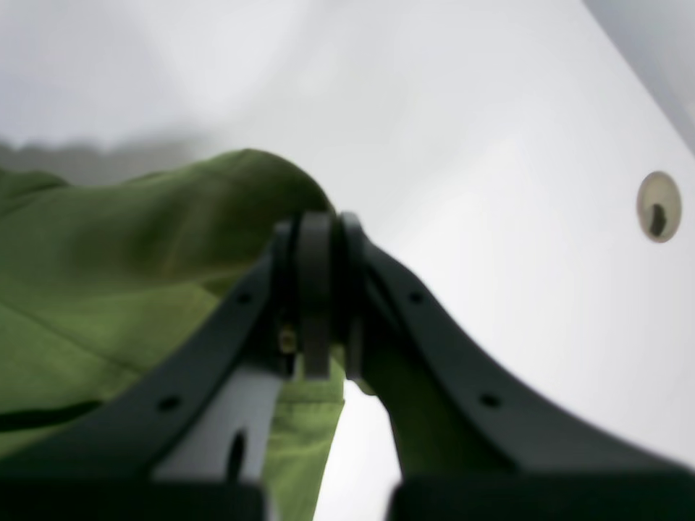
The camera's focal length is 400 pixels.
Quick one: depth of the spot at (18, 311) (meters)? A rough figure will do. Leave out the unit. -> 0.18
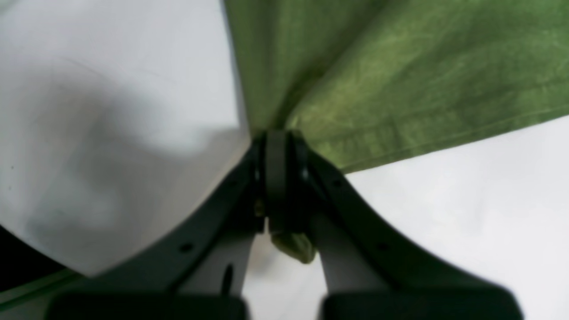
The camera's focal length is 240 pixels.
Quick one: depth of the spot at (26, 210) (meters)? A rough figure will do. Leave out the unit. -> 0.16
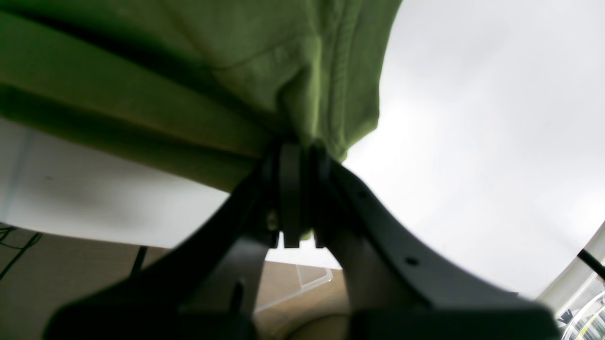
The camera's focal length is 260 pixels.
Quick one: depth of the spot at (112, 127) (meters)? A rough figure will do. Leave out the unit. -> 0.11
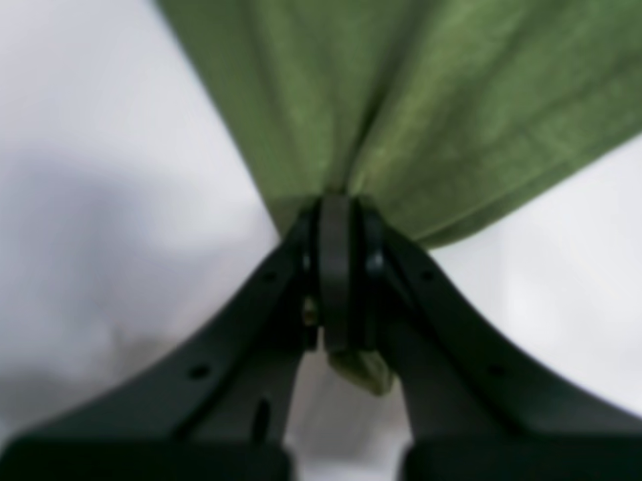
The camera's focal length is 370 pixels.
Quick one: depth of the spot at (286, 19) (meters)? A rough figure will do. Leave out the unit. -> 0.13
